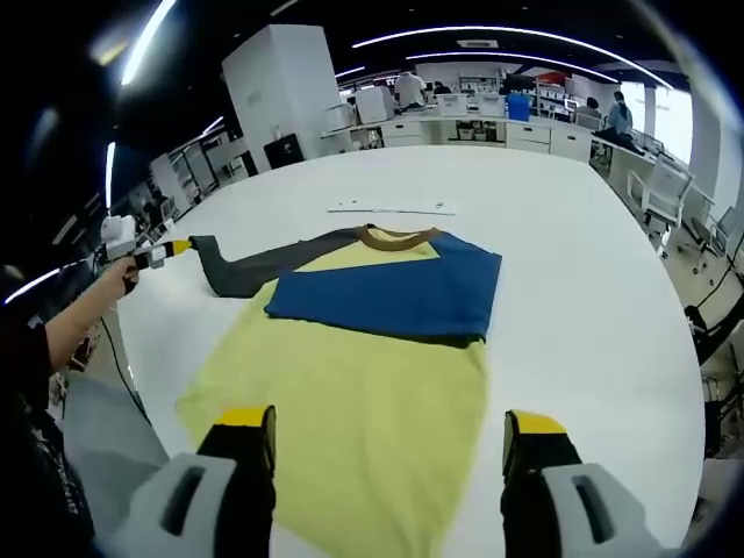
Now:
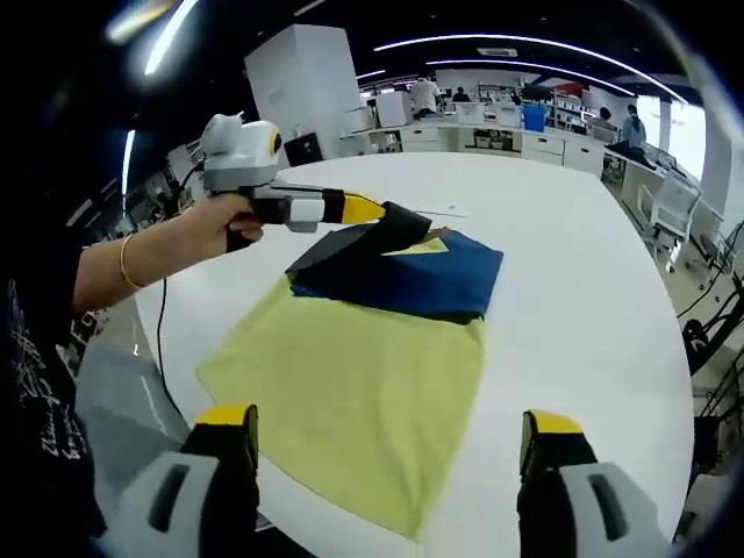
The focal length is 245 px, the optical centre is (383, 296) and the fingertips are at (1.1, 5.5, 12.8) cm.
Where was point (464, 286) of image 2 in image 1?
[460, 300]
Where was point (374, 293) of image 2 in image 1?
[361, 312]
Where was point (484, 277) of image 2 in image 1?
[481, 287]
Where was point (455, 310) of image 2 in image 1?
[452, 332]
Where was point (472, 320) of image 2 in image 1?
[472, 343]
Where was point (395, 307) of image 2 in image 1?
[385, 329]
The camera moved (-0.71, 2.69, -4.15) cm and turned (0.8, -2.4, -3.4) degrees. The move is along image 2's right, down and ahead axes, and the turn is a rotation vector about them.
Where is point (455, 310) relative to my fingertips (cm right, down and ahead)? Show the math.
Match in image 1: (452, 332)
Lens distortion: small
Corrected for the turn = (452, 332) rotated by (-0.8, 2.4, 3.4) degrees = (461, 340)
Parallax in y = 340 - 310 = 30 px
Pixels from centre = 340 - 296 = 44 px
Depth = (focal length * move down - pixels from centre * move ahead) / parallax = (245 * 2.69 - 44 * (-4.15)) / 30 = (659.05 - (-182.6)) / 30 = 841.65 / 30 = 28.1 cm
Right of the camera ≈ 8.4 cm
Down from the camera ≈ 1.7 cm
From the fingertips = (right, down, depth) - fingertips = (8.4, 1.7, 28.1) - (1.1, 5.5, 12.8) = (7.3, -3.8, 15.3) cm
Is that point where the fingertips would close? no
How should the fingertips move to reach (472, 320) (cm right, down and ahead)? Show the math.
Match in image 1: (472, 343)
Lens distortion: small
Corrected for the turn = (472, 343) rotated by (-0.8, 2.4, 3.4) degrees = (481, 353)
Parallax in y = 353 - 320 = 33 px
Pixels from centre = 353 - 296 = 57 px
Depth = (focal length * move down - pixels from centre * move ahead) / parallax = (245 * 2.69 - 57 * (-4.15)) / 33 = (659.05 - (-236.55)) / 33 = 895.6 / 33 = 27.1 cm
Right of the camera ≈ 10.3 cm
Down from the camera ≈ 2.7 cm
From the fingertips = (right, down, depth) - fingertips = (10.3, 2.7, 27.1) - (1.1, 5.5, 12.8) = (9.2, -2.8, 14.3) cm
Is that point where the fingertips would close? no
